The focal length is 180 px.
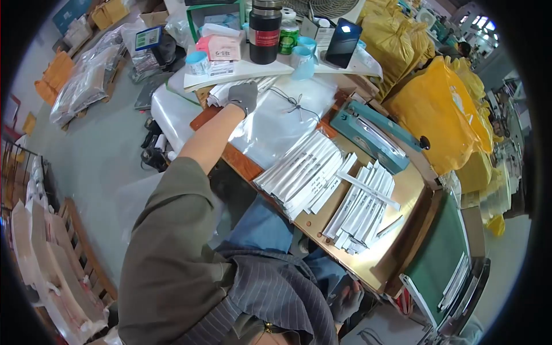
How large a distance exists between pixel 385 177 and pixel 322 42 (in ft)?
1.67

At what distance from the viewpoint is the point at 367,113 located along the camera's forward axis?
1.431 ft

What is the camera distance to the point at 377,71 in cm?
47.3

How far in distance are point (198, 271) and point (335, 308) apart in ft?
1.44

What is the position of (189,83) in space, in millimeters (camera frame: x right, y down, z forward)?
(-223, -259, 415)

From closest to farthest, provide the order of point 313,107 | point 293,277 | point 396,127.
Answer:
point 293,277
point 396,127
point 313,107

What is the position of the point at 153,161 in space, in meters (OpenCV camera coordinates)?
(-0.513, -0.057, 0.669)

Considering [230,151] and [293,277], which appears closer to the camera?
[293,277]

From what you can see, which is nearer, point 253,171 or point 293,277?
point 293,277

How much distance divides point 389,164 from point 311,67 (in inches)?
15.97

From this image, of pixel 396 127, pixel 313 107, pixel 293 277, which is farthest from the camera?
pixel 313 107

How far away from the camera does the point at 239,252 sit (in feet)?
1.44

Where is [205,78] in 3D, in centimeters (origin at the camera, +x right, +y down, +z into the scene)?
(-17.4, -27.0, 41.9)

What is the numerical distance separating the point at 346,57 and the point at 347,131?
24.5 centimetres

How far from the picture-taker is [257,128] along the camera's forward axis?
513 mm

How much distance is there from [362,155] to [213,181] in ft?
2.67

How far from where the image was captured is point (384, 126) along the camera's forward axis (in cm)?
41.8

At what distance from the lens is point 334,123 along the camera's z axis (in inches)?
20.36

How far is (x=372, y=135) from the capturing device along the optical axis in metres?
0.47

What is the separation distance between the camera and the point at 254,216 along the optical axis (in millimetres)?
515

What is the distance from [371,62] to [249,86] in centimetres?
47.1

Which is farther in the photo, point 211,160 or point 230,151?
point 230,151

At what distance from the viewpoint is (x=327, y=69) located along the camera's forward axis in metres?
0.47
